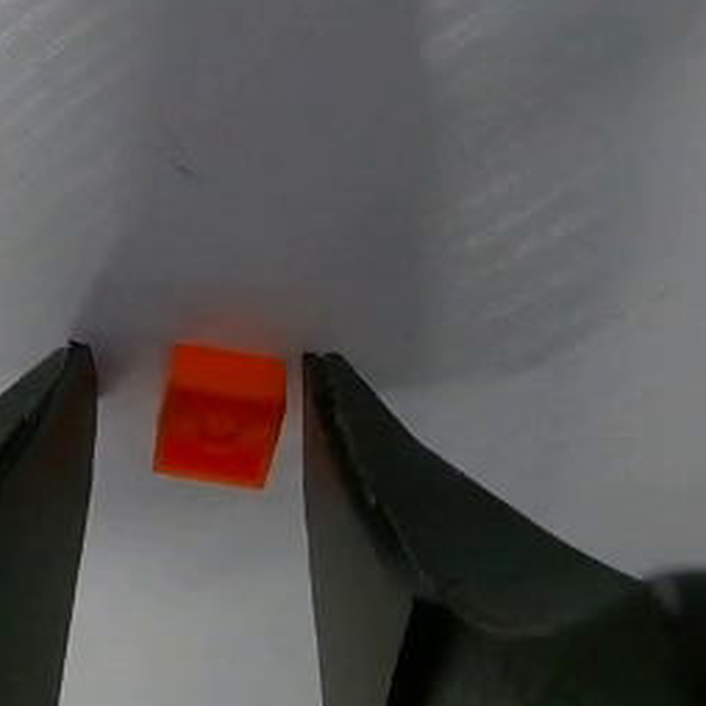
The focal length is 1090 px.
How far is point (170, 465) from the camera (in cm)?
14.8
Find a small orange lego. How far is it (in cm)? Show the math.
Position in the image: (220, 415)
Edges: (210, 483), (232, 348)
Size in the image = sqrt((232 - 210)**2 + (483 - 348)**2) = 137 px
Real size ~ 1.9 cm
Depth = focal length * real size / size in the image = 1090 * 1.9 / 137 = 15.1 cm
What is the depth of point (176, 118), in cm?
13.4
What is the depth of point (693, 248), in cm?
14.1
